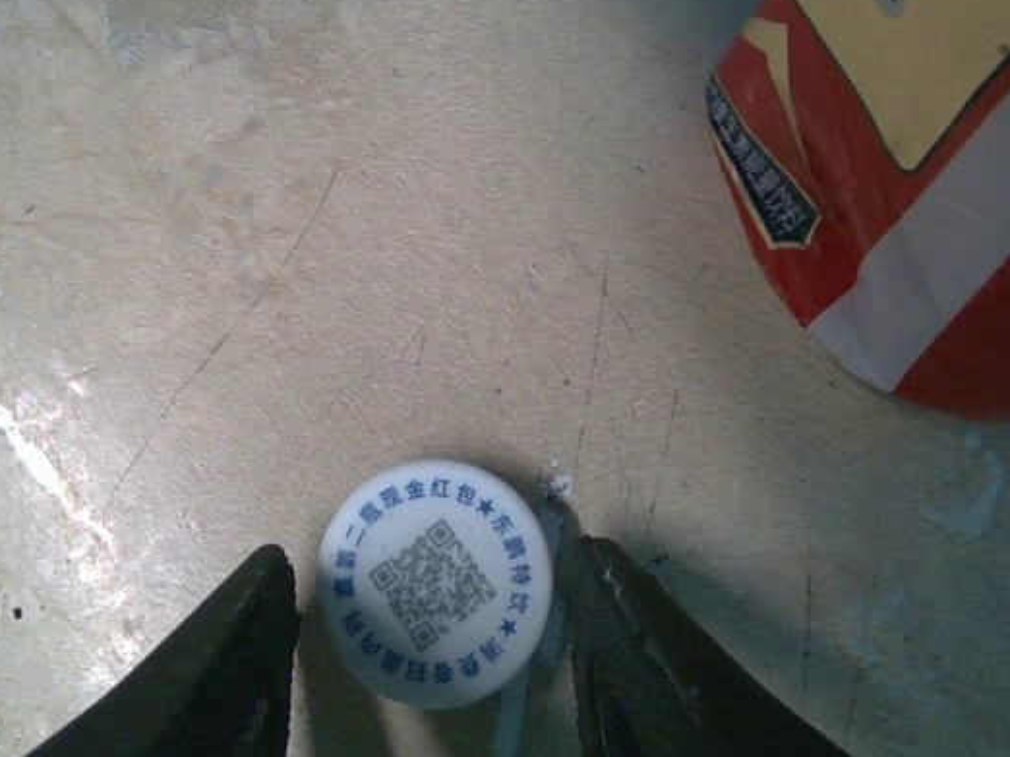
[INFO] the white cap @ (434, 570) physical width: 2.8 centimeters
